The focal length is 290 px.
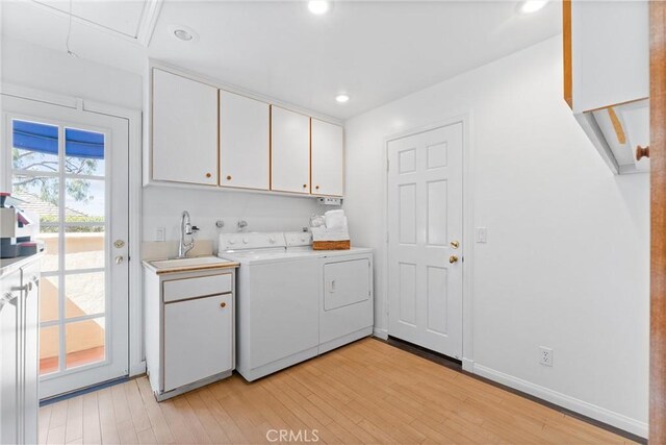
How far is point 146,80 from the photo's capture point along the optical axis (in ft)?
7.04

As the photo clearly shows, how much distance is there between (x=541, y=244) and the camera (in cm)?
197

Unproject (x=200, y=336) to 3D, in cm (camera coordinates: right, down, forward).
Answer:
(-94, 80, 206)

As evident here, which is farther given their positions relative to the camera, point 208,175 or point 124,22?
point 208,175

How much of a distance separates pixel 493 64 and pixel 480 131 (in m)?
0.50

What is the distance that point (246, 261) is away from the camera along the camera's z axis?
2215 millimetres

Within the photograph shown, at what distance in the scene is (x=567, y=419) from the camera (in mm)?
1758

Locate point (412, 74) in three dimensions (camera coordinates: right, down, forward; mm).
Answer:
(654, -1213, 2396)

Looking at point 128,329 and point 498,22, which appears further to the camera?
point 128,329

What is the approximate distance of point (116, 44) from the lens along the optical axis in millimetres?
1991

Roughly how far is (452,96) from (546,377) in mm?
2194

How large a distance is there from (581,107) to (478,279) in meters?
1.95

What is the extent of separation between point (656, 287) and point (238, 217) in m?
2.85

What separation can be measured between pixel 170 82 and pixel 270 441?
2489 mm

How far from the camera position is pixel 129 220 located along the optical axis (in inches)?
90.6

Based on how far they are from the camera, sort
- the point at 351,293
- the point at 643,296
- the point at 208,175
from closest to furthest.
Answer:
the point at 643,296 < the point at 208,175 < the point at 351,293

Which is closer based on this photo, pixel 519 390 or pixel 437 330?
pixel 519 390

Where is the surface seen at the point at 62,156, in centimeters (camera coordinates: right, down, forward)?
(-192, -47, 207)

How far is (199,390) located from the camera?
2080mm

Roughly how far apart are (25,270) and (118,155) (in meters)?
1.49

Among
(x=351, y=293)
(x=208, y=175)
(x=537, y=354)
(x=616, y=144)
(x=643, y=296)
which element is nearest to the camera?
(x=616, y=144)

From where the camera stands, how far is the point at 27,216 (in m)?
1.26

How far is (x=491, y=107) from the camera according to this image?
7.29 feet
